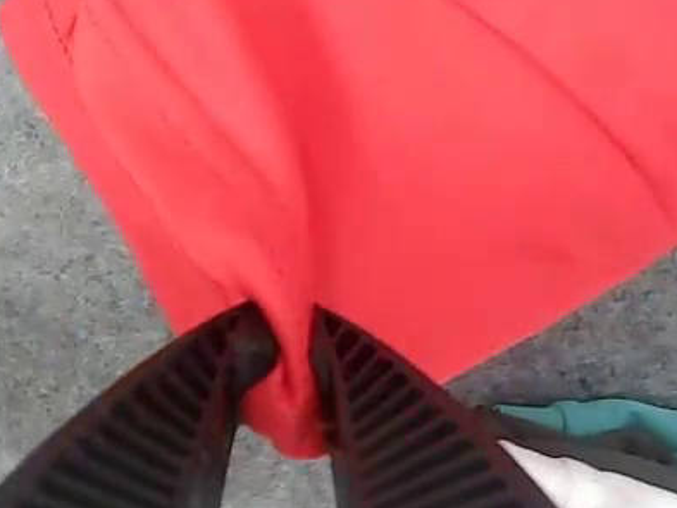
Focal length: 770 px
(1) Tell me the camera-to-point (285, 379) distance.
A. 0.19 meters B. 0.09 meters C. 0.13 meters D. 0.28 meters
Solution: C.
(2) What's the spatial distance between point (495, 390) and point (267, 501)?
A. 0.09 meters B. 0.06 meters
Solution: A.
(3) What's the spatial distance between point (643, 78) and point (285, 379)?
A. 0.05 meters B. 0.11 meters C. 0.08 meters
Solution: B.
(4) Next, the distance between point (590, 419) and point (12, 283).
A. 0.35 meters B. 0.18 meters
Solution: B.
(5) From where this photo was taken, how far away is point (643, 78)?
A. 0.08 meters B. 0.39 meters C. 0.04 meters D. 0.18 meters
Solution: D.
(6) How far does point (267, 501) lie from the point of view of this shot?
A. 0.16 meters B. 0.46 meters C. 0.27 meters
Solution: C.
